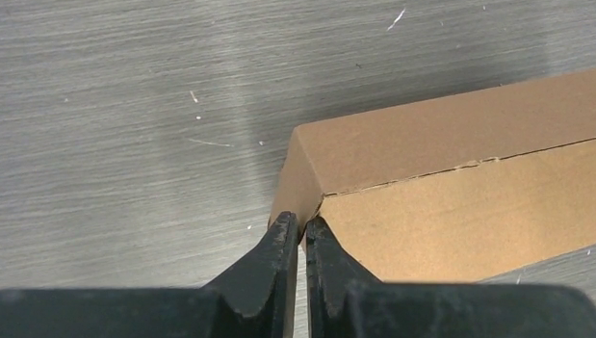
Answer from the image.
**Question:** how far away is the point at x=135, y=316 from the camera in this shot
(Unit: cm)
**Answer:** Maybe 3.2 centimeters.

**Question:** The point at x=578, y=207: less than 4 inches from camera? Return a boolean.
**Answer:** False

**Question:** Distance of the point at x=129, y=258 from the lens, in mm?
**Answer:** Around 351 millimeters.

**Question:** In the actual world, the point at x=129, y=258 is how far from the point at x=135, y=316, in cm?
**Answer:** My estimate is 35.0 centimeters.

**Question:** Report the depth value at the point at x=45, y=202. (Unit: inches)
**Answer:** I'd say 13.4 inches.

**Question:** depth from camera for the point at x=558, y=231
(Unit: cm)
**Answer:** Depth: 19.8 centimeters.

